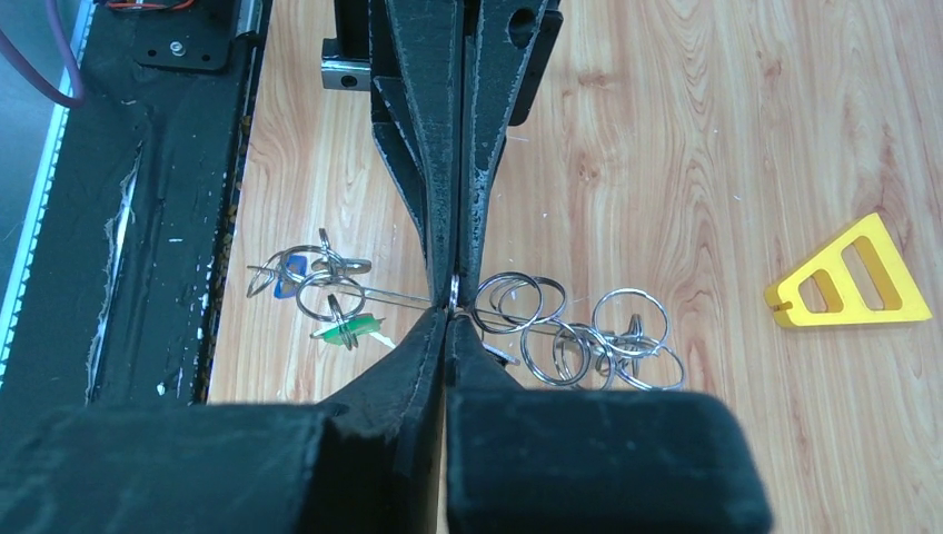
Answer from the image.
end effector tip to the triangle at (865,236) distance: 0.431 meters
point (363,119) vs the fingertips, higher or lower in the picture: higher
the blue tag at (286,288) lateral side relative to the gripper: left
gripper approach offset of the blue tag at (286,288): 0.125 meters
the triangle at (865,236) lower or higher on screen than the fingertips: higher
